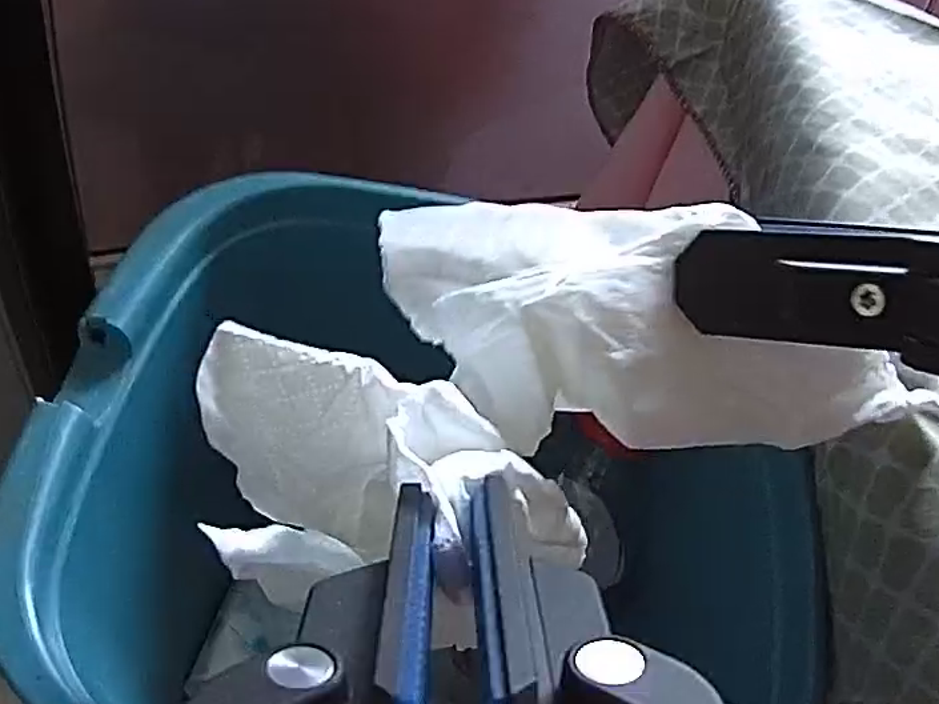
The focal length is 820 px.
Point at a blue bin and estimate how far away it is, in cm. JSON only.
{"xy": [100, 587], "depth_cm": 19.0}
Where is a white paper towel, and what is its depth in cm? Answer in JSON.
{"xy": [552, 304], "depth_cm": 14.9}
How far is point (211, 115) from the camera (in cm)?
49.6
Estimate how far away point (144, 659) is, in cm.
21.6
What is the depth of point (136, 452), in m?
0.214
